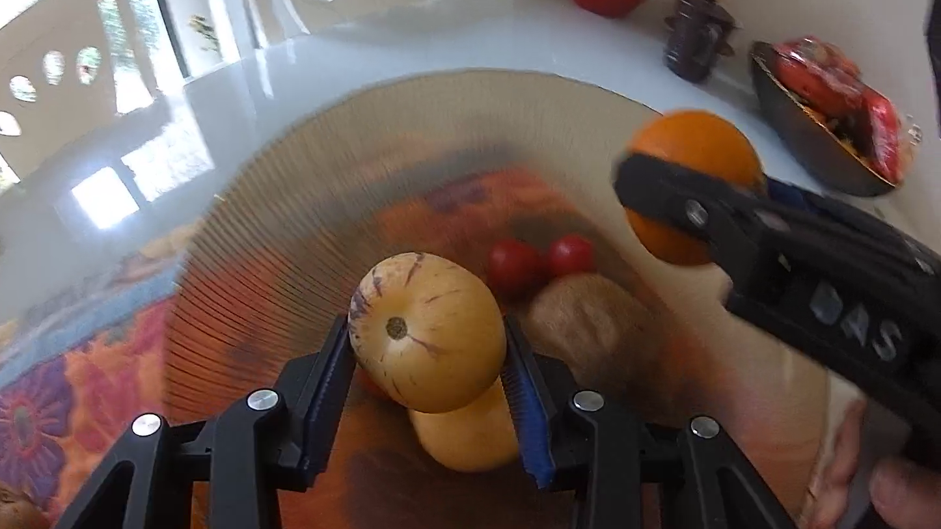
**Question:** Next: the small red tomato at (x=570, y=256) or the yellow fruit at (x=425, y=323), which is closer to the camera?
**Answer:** yellow fruit

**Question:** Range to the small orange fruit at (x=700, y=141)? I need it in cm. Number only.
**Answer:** 11.0

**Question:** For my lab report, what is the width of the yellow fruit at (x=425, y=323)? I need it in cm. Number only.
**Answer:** 4.3

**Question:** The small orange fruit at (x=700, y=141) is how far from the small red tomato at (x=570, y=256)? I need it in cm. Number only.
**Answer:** 8.9

